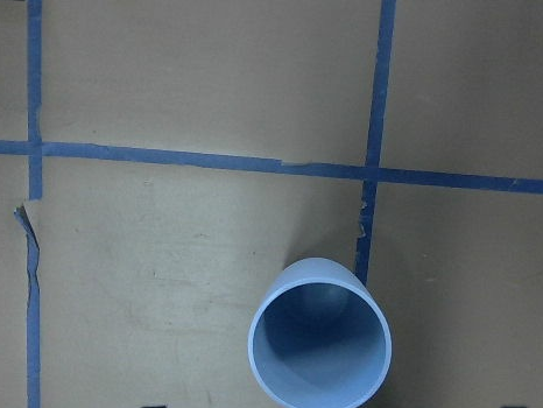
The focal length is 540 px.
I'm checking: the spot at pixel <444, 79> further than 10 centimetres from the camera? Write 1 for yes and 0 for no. 1
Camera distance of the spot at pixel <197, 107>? ~38.3 centimetres.
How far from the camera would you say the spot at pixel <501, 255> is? ~38.5 centimetres.
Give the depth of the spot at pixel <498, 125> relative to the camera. ~37.3 centimetres.
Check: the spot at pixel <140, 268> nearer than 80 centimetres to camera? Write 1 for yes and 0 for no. 1
